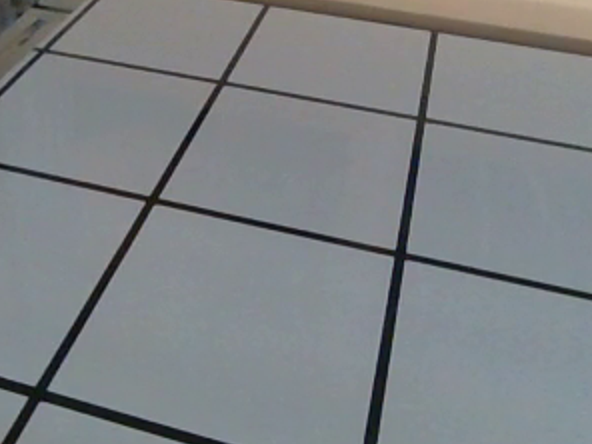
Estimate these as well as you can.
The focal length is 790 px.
Prompt: How far into the scene is pixel column 175, row 55, counting from the camera?
A: 16.2 inches B: 29.1 inches
Response: A: 16.2 inches

Prompt: how about pixel column 31, row 437, is it farther than 15 inches from the camera
A: Yes B: No
Response: B: No

Prompt: Distance of pixel column 395, row 57 from camera < 9 inches?
A: Yes B: No
Response: B: No

Prompt: How far does the camera sit from pixel column 325, row 215?
A: 6.1 inches B: 12.7 inches C: 2.9 inches
Response: B: 12.7 inches

Prompt: Could you check which is nearer to the camera, pixel column 361, row 19 or pixel column 457, row 431?
A: pixel column 457, row 431 B: pixel column 361, row 19
Response: A: pixel column 457, row 431

Prompt: What is the depth value of pixel column 429, row 213?
A: 30.4 inches B: 19.9 inches C: 8.5 inches D: 13.0 inches
Response: D: 13.0 inches

Prompt: I'd like to know the distance between pixel column 457, row 431 and pixel column 175, row 55.
A: 5.6 inches B: 3.2 inches C: 9.8 inches D: 17.2 inches
Response: C: 9.8 inches

